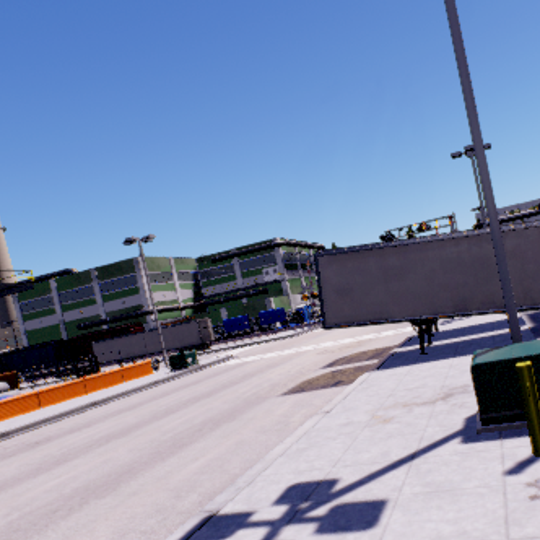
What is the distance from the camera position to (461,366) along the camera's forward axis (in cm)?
1340

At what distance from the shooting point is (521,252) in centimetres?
1593

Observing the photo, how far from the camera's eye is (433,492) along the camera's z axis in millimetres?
5780

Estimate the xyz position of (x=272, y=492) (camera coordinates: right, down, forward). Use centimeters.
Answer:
(6, 316, 720)

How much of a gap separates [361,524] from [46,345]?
3335 inches

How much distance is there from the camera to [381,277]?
1779 cm

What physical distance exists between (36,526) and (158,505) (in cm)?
224

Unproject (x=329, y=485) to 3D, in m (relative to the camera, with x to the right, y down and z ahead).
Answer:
(0.83, 2.98, 6.89)

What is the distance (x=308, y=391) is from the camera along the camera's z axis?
16.8m

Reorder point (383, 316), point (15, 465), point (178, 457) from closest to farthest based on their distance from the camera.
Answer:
point (178, 457), point (15, 465), point (383, 316)

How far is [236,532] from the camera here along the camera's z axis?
6.09 m

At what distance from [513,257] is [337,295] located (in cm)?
609

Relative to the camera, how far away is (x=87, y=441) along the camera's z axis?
16.9 metres

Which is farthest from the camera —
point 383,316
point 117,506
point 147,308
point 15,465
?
point 147,308

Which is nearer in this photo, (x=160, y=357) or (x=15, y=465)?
(x=15, y=465)

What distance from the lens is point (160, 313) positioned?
8151cm

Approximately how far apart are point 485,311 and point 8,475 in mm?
14620

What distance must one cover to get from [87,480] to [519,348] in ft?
31.1

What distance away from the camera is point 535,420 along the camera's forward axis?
602 cm

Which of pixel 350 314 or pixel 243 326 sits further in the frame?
pixel 243 326

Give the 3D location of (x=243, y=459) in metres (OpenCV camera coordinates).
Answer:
(-0.50, 3.83, 10.32)

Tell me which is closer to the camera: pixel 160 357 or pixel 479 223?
pixel 160 357

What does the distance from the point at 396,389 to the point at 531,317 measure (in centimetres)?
1683
